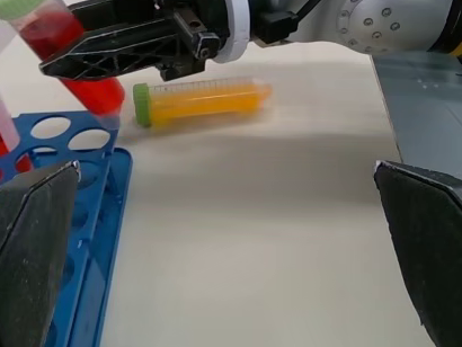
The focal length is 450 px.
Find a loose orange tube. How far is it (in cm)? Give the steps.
Position in the image: (198, 101)
Endpoints: (136, 107), (264, 101)
Size in pixels = sqrt((264 - 136)^2 + (107 - 101)^2) = 128 px
Real size: about 10.5 cm
Distance = focal length * real size / size in pixels = 450 * 10.5 / 128 = 36.9 cm
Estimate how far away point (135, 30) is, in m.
0.25
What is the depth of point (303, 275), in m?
0.25
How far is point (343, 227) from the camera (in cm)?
26.9
